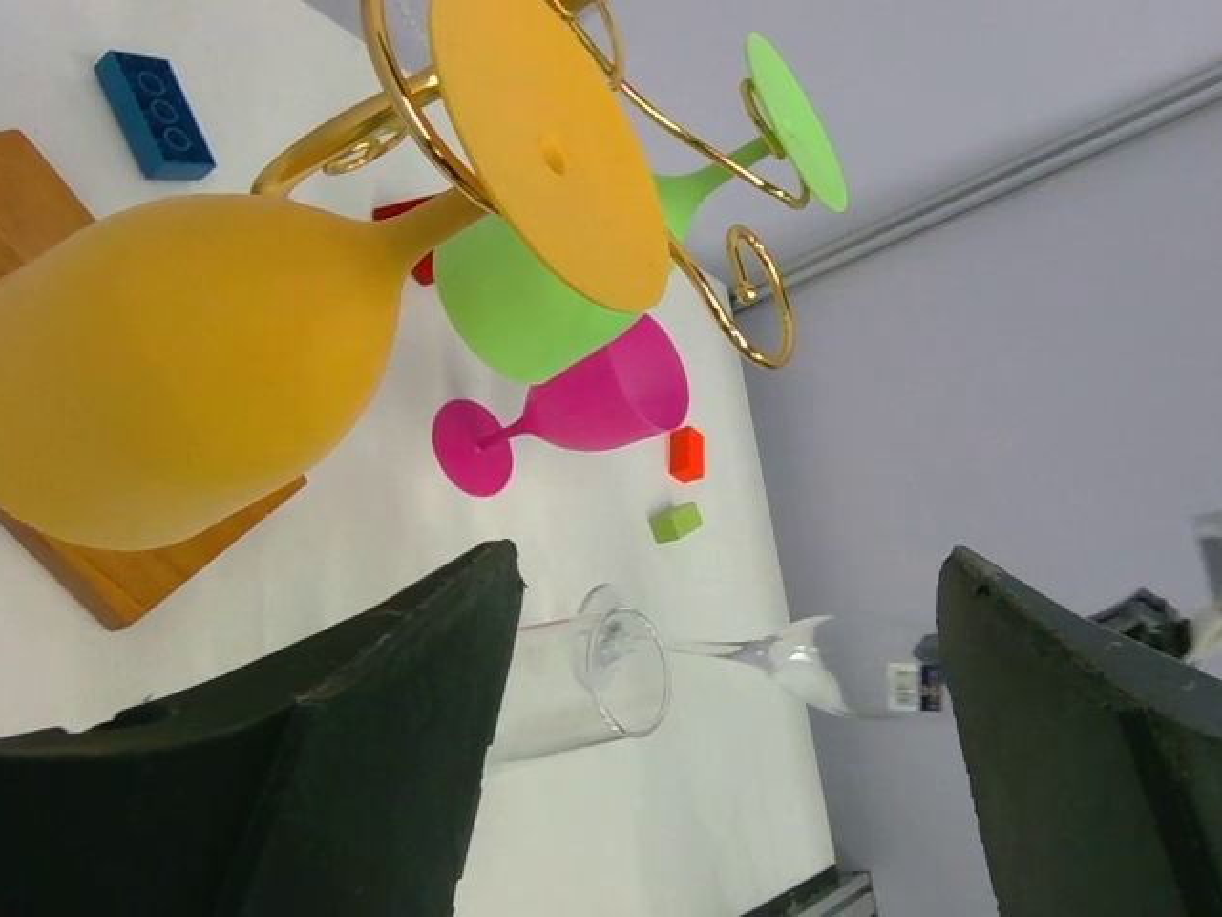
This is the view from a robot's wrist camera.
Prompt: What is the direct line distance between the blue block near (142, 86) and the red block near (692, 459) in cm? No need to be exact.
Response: 52 centimeters.

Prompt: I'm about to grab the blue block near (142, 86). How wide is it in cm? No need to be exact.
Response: 4 centimeters.

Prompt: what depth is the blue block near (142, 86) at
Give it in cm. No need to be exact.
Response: 44 centimeters.

